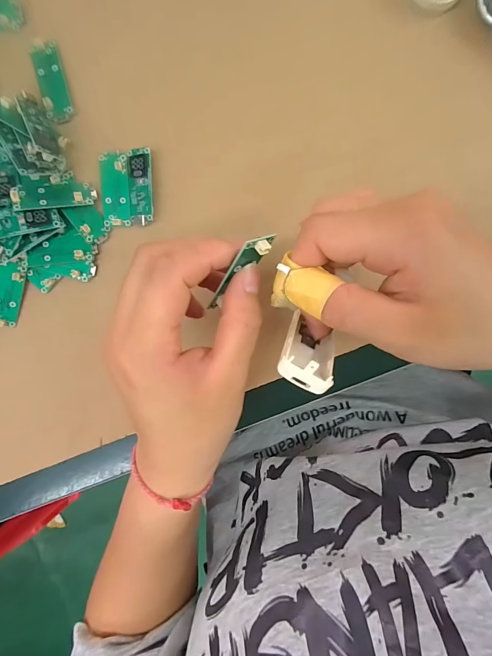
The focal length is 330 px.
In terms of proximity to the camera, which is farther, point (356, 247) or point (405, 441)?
point (405, 441)

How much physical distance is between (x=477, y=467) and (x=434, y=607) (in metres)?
0.07

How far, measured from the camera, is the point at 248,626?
0.16 metres

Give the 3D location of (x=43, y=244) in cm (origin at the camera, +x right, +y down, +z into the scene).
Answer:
(-14.2, -5.9, 23.3)

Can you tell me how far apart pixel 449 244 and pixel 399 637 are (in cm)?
15.4

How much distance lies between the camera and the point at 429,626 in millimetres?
133

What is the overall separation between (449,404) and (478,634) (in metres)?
0.21

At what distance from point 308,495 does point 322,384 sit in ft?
0.33

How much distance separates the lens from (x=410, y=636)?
131 mm

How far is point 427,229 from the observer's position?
0.12m

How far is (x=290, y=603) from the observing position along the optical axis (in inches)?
6.28

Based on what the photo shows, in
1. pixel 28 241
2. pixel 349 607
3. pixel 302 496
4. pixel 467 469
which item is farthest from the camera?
pixel 28 241

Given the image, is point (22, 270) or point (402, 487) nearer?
point (402, 487)

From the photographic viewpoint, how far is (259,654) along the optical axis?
148 mm

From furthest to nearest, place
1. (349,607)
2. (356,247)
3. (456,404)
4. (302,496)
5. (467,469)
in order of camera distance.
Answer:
(456,404) > (302,496) > (467,469) > (349,607) > (356,247)

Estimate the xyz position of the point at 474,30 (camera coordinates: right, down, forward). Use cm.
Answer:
(14.9, -19.4, 21.6)

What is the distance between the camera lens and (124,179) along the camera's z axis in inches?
9.18

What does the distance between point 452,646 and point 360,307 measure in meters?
0.13

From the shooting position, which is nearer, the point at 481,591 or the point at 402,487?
the point at 481,591

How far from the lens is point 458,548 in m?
0.15

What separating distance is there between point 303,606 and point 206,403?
0.356ft

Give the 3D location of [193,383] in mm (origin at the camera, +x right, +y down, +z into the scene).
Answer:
(-23, 24, 144)

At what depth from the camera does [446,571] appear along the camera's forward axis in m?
0.15
